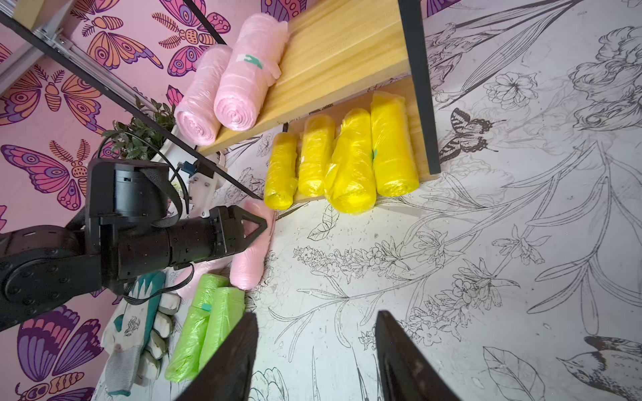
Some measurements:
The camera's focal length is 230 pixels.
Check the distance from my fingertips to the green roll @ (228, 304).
29.5cm.

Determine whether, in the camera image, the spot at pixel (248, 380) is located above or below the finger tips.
Below.

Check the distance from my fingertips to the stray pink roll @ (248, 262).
29.3cm.

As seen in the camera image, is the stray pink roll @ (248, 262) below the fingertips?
No.

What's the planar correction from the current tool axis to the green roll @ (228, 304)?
Left by 13.3cm; down by 19.9cm.

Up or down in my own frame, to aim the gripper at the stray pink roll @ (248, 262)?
Down.

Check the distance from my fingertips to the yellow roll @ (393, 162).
23.4cm.

